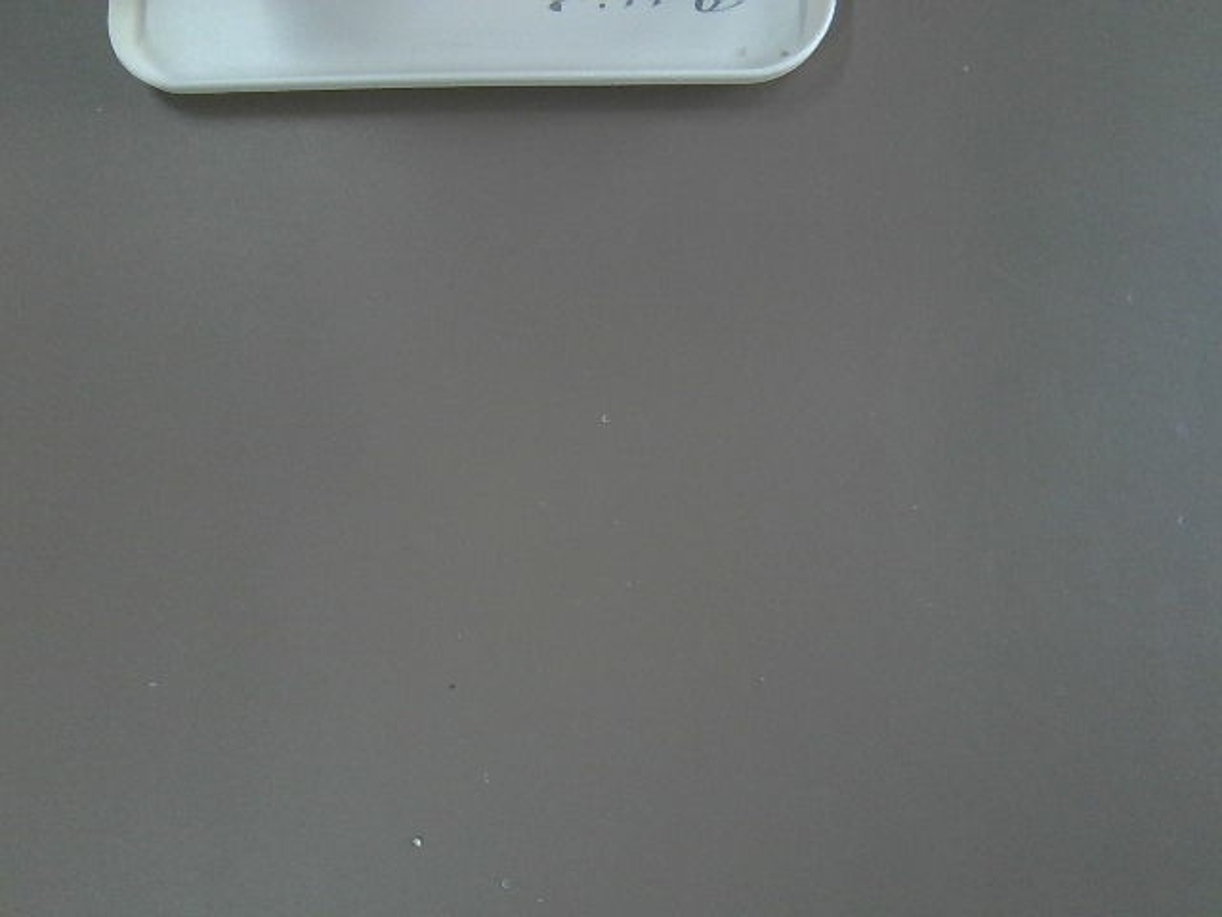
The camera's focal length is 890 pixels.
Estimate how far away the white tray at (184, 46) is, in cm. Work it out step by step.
True size: about 29.8 cm
Opposite edges: (115, 45), (814, 45)
Size in pixels = 814 - 115 = 699 px
Depth = focal length * true size / size in pixels = 890 * 29.8 / 699 = 37.9 cm
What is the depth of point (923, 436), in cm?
34.7
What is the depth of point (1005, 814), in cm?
33.1
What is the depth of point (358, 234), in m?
0.37
